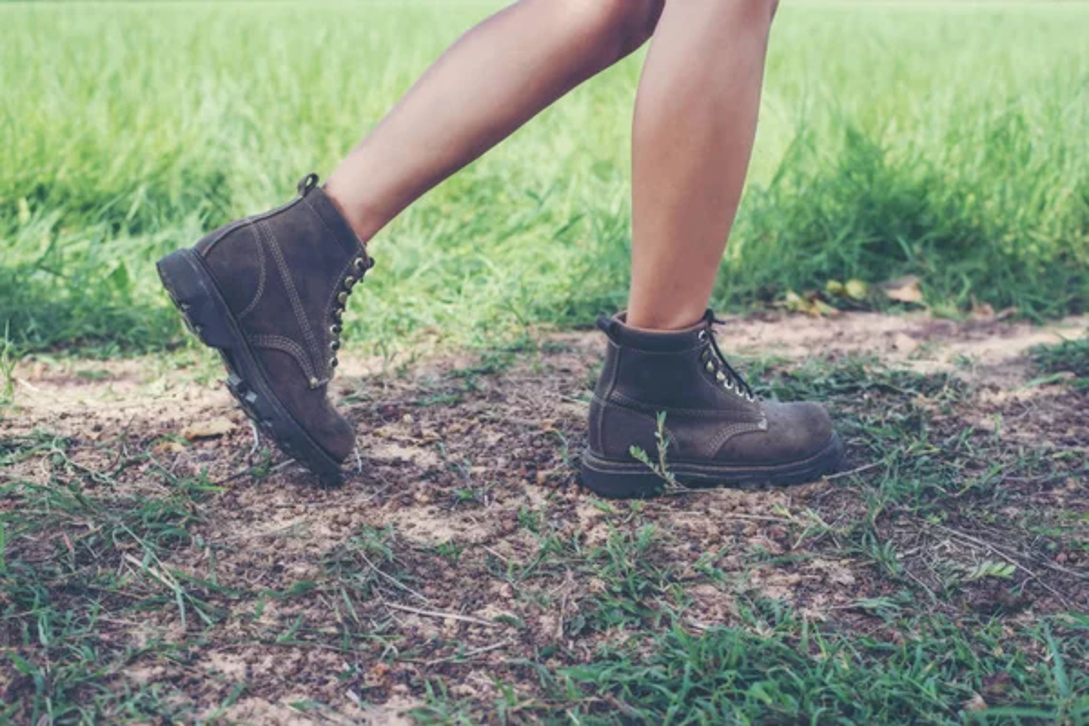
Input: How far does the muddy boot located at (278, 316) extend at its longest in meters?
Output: around 0.28m
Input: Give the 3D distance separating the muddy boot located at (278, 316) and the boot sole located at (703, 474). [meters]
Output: around 0.50m
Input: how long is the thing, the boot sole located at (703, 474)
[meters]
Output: around 0.29m
